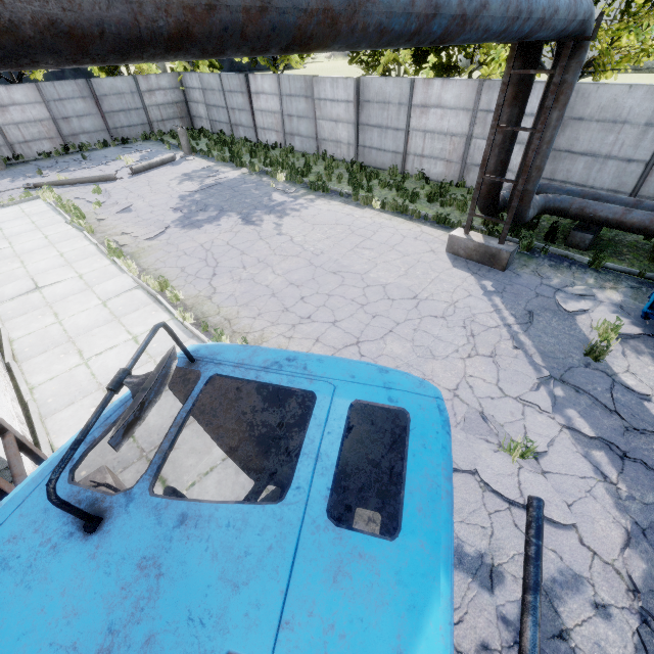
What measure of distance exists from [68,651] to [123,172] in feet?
71.0

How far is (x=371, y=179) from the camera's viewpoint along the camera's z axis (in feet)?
49.4

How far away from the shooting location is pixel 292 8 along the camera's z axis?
7.07 feet

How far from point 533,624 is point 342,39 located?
178 inches

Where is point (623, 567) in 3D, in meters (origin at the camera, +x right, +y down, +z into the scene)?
(3.55, 2.88, 3.91)

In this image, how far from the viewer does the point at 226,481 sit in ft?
15.9

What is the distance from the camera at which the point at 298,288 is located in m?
8.66

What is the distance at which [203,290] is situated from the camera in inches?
344

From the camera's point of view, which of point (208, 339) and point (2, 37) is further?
point (208, 339)

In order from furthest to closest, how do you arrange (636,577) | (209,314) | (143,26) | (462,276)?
1. (462,276)
2. (209,314)
3. (636,577)
4. (143,26)

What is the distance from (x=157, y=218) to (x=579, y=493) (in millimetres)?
14495

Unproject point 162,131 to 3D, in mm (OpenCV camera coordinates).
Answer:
(-12711, -15167, 25344)

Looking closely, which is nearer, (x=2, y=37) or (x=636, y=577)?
(x=2, y=37)

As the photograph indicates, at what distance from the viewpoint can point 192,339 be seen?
7258 mm

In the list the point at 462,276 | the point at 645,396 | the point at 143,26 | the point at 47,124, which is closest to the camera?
the point at 143,26

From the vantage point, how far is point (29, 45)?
4.87 feet

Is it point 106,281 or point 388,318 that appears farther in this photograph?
point 106,281

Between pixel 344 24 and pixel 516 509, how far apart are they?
5.71 meters

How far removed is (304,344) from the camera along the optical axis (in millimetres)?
7016

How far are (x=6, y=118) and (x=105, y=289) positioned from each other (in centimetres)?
2014

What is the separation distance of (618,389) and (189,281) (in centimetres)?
988

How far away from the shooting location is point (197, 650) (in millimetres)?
1250

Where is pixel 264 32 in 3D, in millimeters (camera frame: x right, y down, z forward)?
(-411, -1930, 2141)
